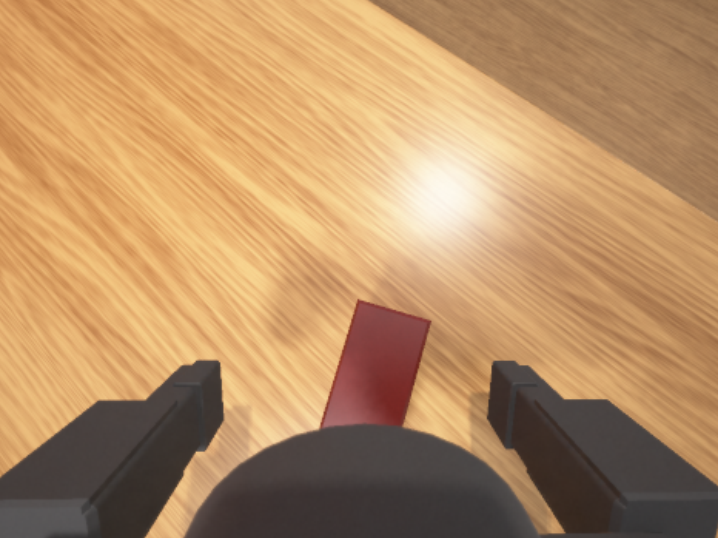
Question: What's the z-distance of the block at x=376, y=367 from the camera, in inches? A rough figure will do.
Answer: The camera is 6 in from the block at x=376, y=367.

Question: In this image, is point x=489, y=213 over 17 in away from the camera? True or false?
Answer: false

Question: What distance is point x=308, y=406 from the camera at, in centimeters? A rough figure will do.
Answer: Maybe 18 cm.

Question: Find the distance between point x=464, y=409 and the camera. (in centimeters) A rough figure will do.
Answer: The camera is 17 cm from point x=464, y=409.

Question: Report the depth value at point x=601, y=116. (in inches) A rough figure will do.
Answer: 39 in from the camera.

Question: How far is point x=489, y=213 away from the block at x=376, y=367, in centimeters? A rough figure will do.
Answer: About 10 cm, straight-line.

